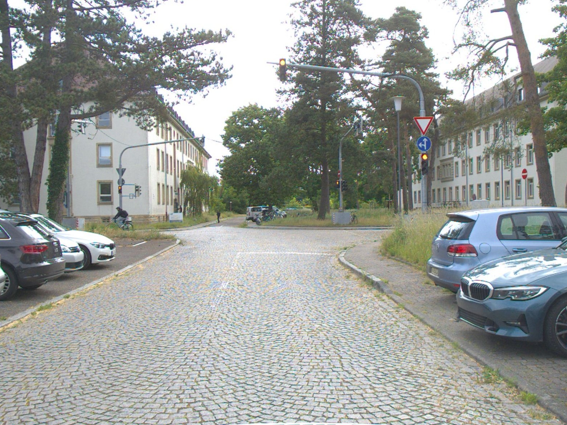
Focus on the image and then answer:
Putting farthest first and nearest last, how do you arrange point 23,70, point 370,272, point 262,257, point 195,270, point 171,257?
point 23,70
point 171,257
point 262,257
point 195,270
point 370,272

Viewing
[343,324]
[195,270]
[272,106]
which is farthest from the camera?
[272,106]

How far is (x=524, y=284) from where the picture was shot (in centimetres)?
621

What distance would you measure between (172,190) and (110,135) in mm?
16023

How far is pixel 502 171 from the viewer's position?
2762 inches

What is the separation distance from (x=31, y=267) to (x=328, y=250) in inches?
507

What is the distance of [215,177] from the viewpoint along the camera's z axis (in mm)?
76078

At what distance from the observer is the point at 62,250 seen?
11.6 metres

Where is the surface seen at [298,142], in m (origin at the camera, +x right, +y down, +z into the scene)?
(1.26, -5.72, 49.78)

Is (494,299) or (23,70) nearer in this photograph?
(494,299)

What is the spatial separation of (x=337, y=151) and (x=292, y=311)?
40552 millimetres

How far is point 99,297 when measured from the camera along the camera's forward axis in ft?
35.4

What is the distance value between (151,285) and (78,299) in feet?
5.33

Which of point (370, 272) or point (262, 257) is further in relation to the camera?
point (262, 257)

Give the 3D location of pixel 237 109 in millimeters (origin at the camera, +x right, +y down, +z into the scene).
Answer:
(-5288, -11395, 67210)

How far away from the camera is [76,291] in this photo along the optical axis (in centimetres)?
1201

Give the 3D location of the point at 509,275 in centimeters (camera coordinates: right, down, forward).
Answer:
(246, 65, 635)

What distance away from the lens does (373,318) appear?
27.1ft

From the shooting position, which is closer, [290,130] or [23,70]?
[23,70]

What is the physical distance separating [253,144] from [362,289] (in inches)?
2069

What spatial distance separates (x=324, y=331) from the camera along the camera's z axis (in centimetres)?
733

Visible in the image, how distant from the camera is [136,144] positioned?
56.3 metres

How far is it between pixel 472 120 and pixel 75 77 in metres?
18.0
